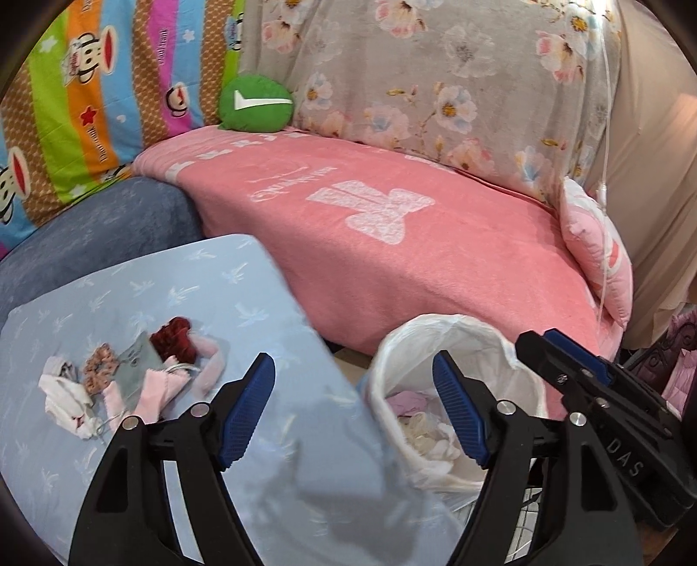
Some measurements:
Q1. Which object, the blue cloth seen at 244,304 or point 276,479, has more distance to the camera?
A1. blue cloth seen at 244,304

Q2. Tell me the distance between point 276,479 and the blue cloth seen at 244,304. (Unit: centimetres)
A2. 23.3

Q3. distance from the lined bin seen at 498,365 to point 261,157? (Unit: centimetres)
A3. 78.3

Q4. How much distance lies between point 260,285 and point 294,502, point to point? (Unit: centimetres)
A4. 29.6

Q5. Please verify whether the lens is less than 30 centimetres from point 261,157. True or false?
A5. false

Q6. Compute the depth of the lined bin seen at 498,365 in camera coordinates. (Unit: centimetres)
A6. 36.2

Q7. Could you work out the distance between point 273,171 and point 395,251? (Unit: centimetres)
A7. 40.7

